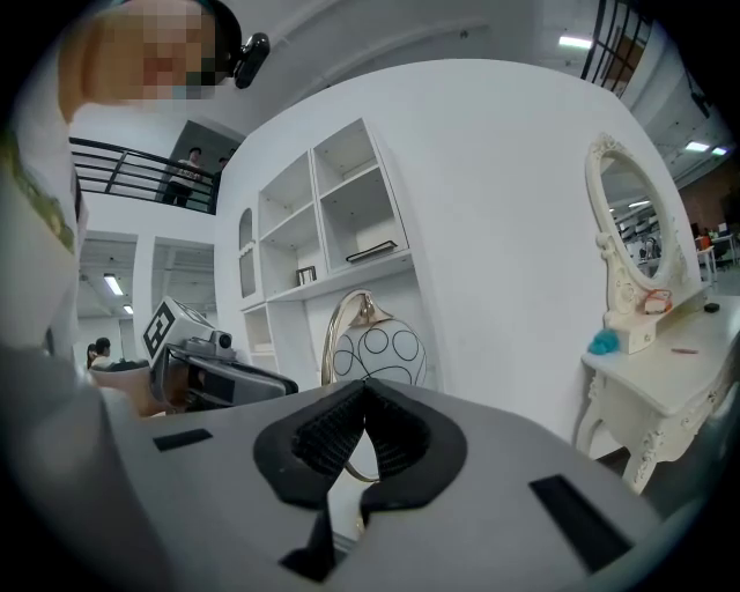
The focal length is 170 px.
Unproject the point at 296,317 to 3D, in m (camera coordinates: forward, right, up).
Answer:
(0.916, -0.398, -0.134)

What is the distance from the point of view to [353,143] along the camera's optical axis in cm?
67.6

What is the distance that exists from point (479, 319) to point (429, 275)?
0.849ft

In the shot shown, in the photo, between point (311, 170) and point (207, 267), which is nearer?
point (311, 170)

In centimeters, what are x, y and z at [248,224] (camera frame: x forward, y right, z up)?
(87.8, -71.7, 40.6)

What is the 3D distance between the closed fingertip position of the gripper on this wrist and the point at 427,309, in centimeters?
37.1

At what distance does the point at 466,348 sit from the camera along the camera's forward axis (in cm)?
60.8

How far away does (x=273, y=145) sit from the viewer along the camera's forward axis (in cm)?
126.6

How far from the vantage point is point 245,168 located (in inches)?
59.69

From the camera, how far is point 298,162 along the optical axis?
2.353ft

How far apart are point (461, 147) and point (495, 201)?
0.311m

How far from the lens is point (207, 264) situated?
7.779ft

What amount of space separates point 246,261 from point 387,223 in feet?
2.592

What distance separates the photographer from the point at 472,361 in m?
0.595

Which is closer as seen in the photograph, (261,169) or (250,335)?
(250,335)

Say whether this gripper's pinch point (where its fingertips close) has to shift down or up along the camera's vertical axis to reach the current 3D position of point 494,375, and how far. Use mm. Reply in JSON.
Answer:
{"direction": "down", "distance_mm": 265}

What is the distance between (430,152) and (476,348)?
88.8 centimetres

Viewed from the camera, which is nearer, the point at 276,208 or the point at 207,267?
the point at 276,208

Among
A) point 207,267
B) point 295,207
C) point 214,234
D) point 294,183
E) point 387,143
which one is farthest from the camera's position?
point 207,267

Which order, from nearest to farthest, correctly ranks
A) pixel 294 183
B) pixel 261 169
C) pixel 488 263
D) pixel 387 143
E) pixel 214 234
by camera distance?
pixel 488 263 → pixel 387 143 → pixel 294 183 → pixel 261 169 → pixel 214 234

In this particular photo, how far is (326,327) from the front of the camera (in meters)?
0.923

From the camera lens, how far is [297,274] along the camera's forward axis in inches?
37.75

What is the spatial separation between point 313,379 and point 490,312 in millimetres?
943

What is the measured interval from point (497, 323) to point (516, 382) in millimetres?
253

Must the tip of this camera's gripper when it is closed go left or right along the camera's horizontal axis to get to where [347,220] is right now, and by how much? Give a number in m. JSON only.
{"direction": "left", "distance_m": 0.093}

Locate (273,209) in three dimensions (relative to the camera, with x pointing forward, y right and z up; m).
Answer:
(0.914, -0.571, 0.500)

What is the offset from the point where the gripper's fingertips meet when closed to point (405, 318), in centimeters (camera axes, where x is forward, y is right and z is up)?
(61.9, 16.2, -5.5)
